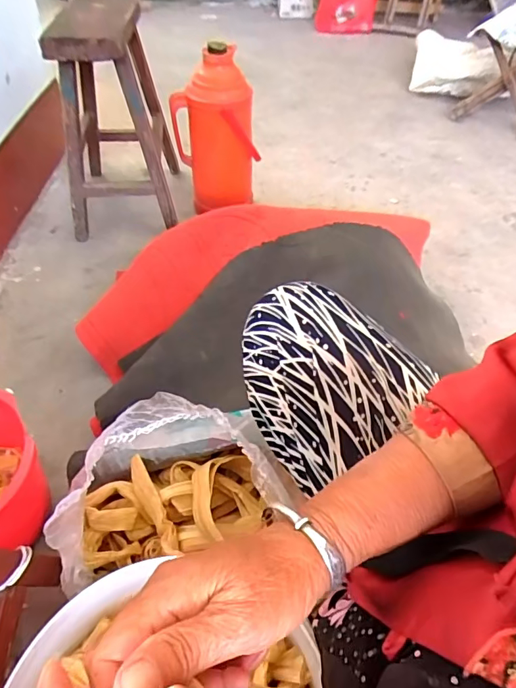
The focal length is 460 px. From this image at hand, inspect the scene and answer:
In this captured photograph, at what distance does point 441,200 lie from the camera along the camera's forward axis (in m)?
1.35

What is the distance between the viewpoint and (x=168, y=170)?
4.506 ft

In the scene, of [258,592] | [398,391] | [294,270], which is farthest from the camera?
[294,270]

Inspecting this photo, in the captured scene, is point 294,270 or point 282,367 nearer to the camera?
point 282,367

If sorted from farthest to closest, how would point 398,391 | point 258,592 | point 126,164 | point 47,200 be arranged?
point 126,164, point 47,200, point 398,391, point 258,592

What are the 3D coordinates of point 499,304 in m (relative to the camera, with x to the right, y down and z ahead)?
(0.547, -0.089, 1.045)

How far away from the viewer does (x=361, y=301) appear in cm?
75.7

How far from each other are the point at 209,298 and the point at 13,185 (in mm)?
779

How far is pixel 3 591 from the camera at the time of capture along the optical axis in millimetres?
419

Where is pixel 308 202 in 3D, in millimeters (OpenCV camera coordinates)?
(152, -424, 1404)

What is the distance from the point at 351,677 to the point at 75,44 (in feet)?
3.41

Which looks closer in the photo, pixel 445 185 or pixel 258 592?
pixel 258 592

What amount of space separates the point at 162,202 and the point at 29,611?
0.87 meters

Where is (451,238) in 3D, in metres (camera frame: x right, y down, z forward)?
(0.505, -0.273, 1.211)

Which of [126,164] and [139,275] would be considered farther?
[126,164]

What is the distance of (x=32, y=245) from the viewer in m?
1.16

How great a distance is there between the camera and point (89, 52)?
35.54 inches

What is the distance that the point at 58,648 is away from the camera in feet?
1.31

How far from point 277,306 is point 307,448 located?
0.14 metres

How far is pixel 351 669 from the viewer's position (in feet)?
0.88

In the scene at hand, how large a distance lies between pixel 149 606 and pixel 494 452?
0.650 ft

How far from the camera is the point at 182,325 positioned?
0.77 m

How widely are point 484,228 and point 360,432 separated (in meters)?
1.08
